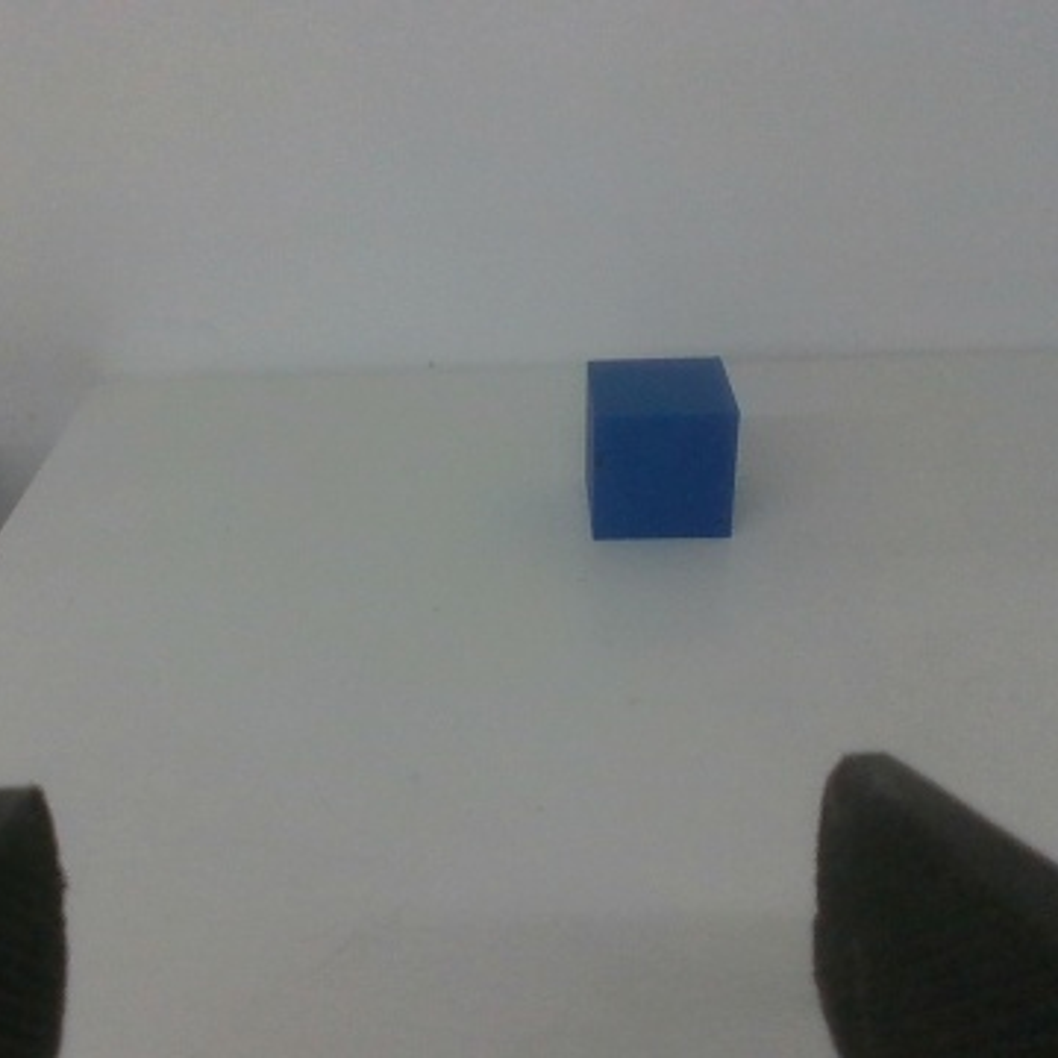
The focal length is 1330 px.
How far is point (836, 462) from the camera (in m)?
0.528
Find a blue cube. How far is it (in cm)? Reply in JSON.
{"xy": [662, 407], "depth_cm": 45.5}
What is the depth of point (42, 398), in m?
0.651
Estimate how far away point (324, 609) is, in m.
0.457
